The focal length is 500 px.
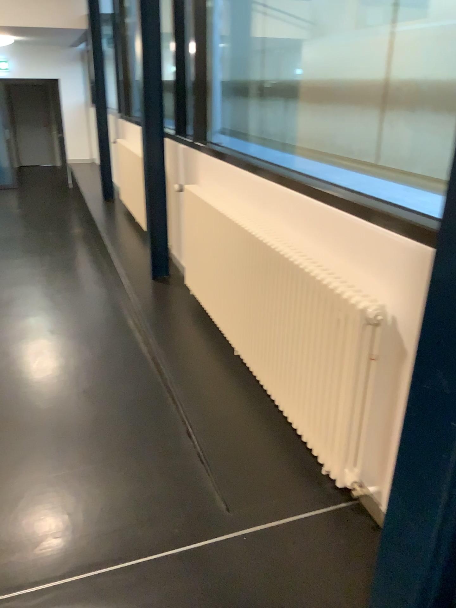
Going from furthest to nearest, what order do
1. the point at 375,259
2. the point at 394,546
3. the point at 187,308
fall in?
the point at 187,308 → the point at 375,259 → the point at 394,546

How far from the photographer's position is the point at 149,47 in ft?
11.9

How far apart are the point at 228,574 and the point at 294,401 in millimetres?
748

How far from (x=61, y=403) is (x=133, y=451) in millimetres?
624

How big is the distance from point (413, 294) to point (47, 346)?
2561 mm

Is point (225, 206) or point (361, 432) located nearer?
point (361, 432)

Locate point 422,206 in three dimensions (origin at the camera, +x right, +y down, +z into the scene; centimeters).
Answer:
(66, -31, 171)

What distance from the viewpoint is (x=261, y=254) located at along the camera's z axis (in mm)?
2359

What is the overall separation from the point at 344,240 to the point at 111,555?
1382 mm

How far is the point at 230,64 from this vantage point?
3.50 m

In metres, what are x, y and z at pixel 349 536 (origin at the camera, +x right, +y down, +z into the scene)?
(0.43, 0.85, 1.79)

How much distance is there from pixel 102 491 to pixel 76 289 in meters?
2.73

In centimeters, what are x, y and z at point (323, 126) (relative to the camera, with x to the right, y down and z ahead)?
(45, -80, 236)

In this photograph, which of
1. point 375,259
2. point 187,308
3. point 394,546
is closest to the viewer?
point 394,546

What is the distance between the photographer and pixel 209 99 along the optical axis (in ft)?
12.8

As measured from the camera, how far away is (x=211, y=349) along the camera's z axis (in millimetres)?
3066

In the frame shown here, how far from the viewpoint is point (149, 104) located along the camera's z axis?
12.4 ft

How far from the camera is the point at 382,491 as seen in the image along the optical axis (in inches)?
73.5

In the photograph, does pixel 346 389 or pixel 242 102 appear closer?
pixel 346 389

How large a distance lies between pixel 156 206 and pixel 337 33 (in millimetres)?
2125

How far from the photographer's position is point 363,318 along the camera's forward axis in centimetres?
165

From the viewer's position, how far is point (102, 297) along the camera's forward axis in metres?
4.28

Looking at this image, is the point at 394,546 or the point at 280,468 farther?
the point at 280,468
